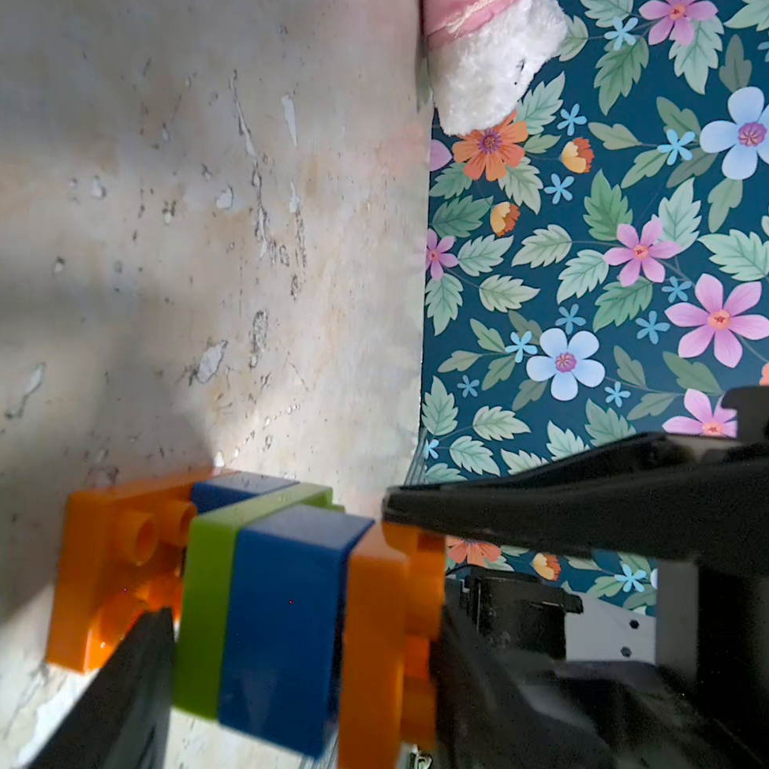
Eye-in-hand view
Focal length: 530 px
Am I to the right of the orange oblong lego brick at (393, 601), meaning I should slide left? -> no
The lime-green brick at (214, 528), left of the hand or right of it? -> The side of the gripper that the lime-green brick at (214, 528) is on is the left.
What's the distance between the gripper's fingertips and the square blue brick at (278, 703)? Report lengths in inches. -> The square blue brick at (278, 703) sits 0.4 in from the gripper's fingertips.
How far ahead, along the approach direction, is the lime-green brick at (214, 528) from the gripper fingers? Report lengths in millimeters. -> Measured along the approach axis, the fingertips are short of the lime-green brick at (214, 528) by 9 mm.
